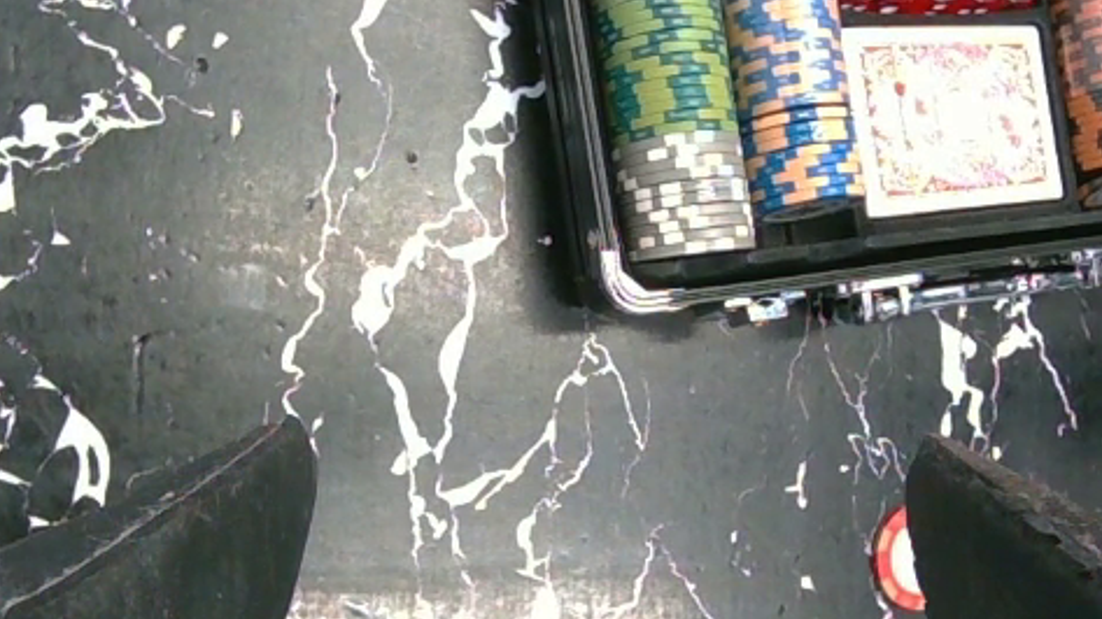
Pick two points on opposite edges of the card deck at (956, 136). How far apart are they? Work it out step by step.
True size ≈ 6.5 cm
Opposite edges: (942, 27), (965, 207)
Size in pixels = sqrt((965 - 942)^2 + (207 - 27)^2) = 181 px
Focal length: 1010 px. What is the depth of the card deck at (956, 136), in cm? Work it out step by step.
Distance = focal length * true size / size in pixels = 1010 * 6.5 / 181 = 36.3 cm
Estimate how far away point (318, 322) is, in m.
0.29
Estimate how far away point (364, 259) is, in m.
0.30
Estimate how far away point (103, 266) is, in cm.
27.1
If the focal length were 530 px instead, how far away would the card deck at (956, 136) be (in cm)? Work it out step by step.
Distance = focal length * true size / size in pixels = 530 * 6.5 / 181 = 19.0 cm
